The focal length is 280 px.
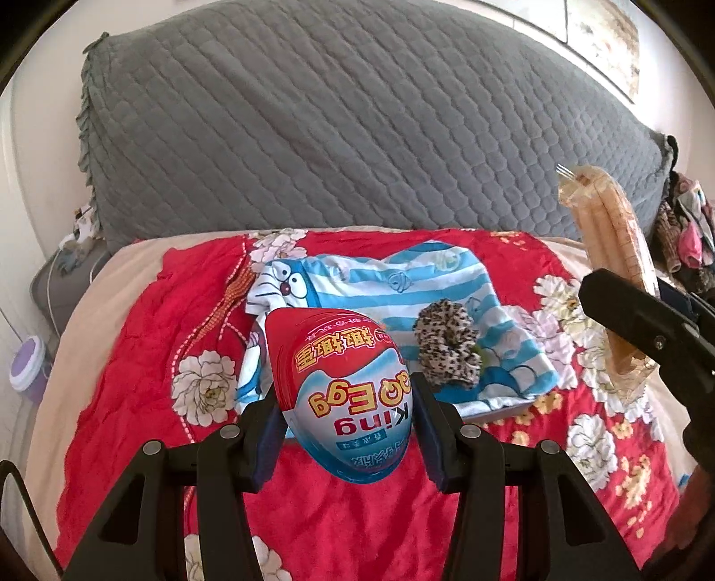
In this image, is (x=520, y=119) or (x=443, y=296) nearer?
(x=443, y=296)

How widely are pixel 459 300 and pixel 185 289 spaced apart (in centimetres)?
41.2

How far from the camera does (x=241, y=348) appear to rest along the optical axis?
313mm

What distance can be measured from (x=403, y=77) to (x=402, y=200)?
10.84 inches

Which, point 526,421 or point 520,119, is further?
point 520,119

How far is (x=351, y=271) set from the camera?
0.377 metres

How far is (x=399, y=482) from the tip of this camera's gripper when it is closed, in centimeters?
16.3

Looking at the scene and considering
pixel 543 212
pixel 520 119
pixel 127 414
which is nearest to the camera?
pixel 127 414

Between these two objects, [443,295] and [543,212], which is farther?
[543,212]

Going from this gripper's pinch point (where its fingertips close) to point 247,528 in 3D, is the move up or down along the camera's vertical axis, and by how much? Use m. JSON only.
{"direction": "down", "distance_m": 0.017}

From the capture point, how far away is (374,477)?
8.6 cm

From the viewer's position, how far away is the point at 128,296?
366 mm

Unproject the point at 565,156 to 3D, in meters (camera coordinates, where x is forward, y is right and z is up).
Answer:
(0.498, 0.572, 0.404)

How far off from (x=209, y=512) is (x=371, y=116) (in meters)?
0.587

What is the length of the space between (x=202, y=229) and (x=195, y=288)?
9.09 inches

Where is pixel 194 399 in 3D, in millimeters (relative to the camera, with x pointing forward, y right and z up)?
(263, -180, -105)

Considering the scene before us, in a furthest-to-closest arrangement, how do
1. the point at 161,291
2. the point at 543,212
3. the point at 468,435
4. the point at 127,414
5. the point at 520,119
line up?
the point at 543,212 > the point at 520,119 > the point at 161,291 > the point at 127,414 > the point at 468,435

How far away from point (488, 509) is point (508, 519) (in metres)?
0.237

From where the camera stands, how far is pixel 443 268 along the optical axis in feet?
1.211

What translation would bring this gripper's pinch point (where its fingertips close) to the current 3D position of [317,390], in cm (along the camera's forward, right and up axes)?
(-4.7, -1.1, 0.8)

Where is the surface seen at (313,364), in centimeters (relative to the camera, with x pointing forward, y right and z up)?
(8.7, -1.3, -1.9)

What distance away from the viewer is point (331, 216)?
22.30 inches

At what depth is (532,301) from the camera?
37.7 cm

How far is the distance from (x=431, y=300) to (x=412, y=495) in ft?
0.843

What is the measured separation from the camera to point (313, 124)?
1.459 ft

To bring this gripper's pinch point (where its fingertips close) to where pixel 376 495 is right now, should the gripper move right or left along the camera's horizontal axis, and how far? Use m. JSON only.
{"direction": "right", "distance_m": 0.021}

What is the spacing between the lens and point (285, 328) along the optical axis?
0.339ft
